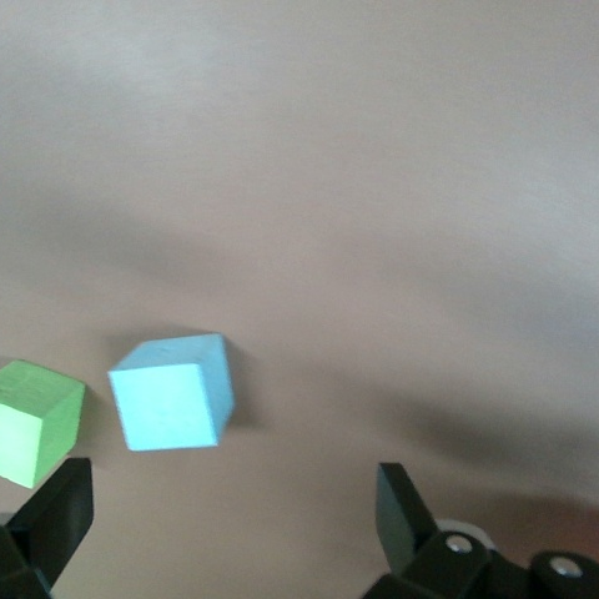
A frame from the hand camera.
### Determine the physical width of the light blue cube at pixel 169,406. Report lengths in centimeters.
Looks like 8.3 centimeters.

### What's the range from the camera to the light blue cube at pixel 169,406 in centimeters?
Roughly 31.3 centimeters.

### Can you tell how far the green cube at pixel 19,422 is from the camera in centimeters?
Roughly 33.3 centimeters.

